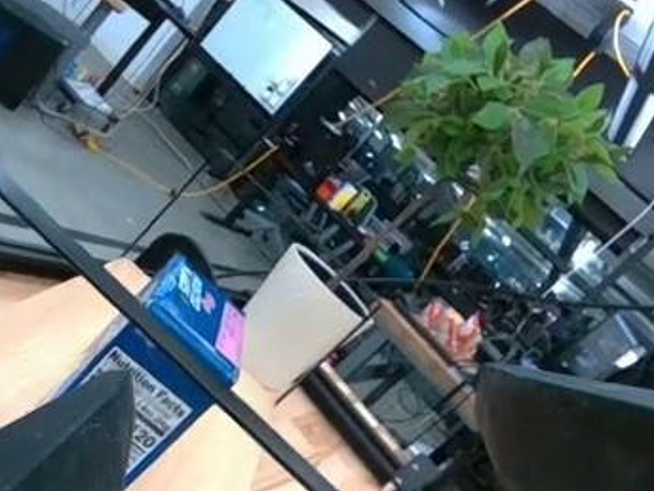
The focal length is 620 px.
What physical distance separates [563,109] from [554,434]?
46.1cm

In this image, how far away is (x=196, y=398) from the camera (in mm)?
191

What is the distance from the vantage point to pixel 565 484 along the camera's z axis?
0.084 meters

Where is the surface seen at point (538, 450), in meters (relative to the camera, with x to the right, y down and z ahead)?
(0.029, 0.029, 0.089)

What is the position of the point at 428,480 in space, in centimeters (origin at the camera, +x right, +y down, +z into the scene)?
(12.0, 28.2, 74.1)

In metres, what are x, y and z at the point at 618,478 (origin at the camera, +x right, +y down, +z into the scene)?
(0.033, 0.027, 0.073)

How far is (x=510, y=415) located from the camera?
97mm

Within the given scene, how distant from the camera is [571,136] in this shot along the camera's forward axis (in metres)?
0.500

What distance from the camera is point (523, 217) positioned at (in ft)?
1.734

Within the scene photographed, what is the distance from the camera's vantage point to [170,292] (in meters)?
0.201

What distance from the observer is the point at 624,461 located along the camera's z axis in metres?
0.072

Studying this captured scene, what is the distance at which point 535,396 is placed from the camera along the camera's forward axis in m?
0.090

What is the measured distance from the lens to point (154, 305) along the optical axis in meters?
0.187
